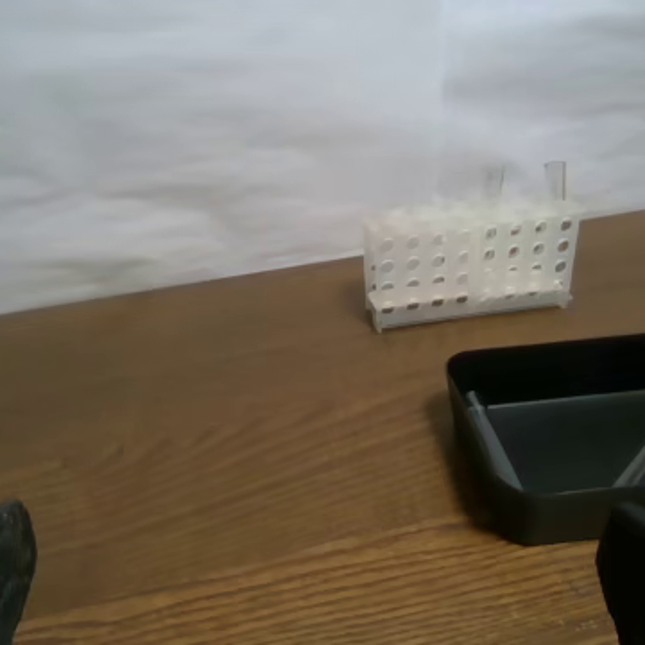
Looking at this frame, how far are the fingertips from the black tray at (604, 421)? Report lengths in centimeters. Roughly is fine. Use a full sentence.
Measured at the fingertips, my distance to the black tray at (604, 421) is 35cm.
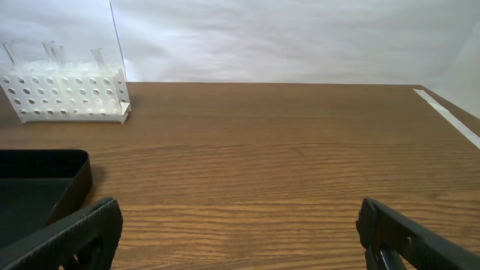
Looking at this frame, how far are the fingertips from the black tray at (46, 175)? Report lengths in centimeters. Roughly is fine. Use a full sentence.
Measured at the fingertips, my distance to the black tray is 35cm.
